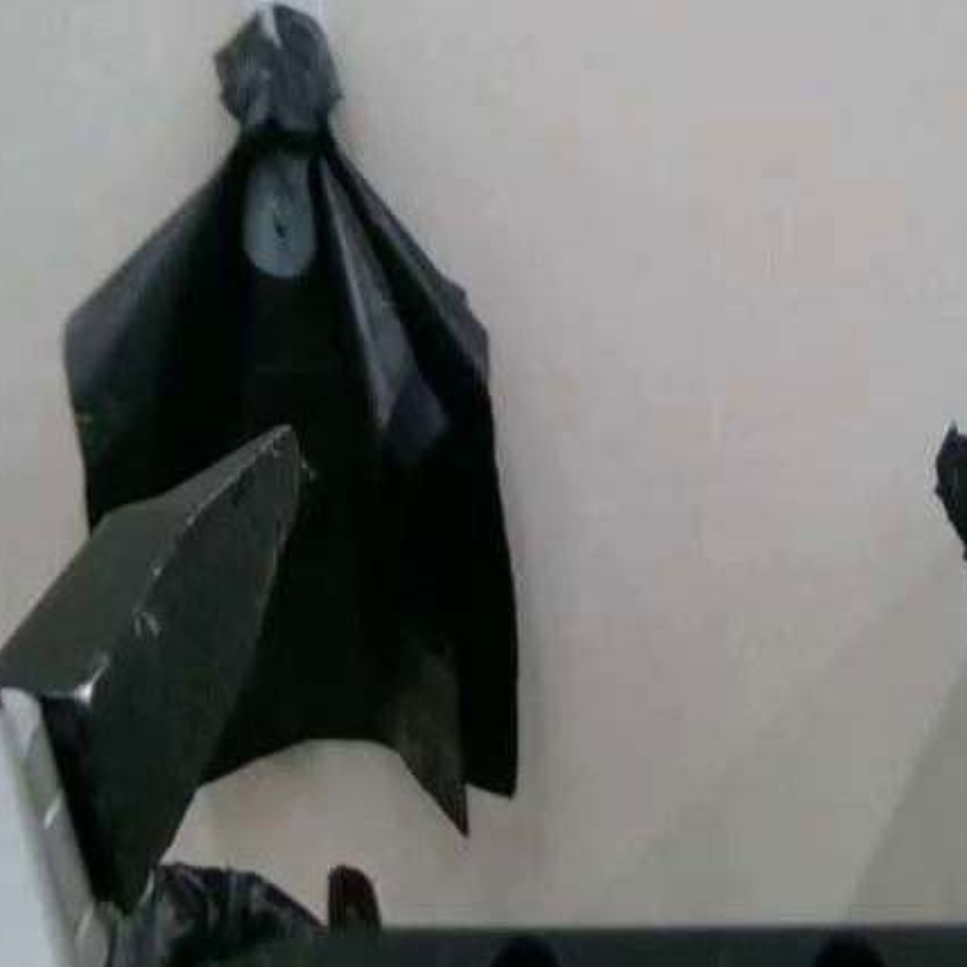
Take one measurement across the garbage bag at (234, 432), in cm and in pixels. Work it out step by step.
Actual size ≈ 25.1 cm
Edges: (81, 449), (490, 406)
Apparent size = √((490 - 81)² + (449 - 406)²) = 411 px
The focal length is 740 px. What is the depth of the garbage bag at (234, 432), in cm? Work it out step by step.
Distance = focal length · actual size / apparent size = 740 · 25.1 / 411 = 45.2 cm
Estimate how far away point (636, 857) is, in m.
0.599
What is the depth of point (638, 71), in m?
0.473
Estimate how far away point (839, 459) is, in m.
0.520
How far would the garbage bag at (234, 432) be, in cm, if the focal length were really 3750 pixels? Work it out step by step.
Distance = focal length · actual size / apparent size = 3750 · 25.1 / 411 = 229.0 cm
